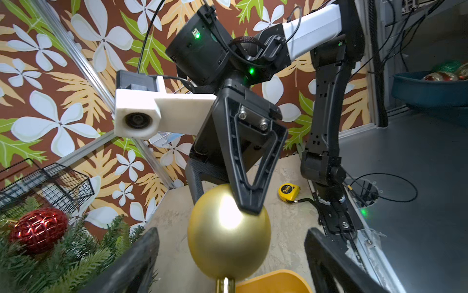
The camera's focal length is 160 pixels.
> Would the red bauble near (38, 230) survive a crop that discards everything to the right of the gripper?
yes
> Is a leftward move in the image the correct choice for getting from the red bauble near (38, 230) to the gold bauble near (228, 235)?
no
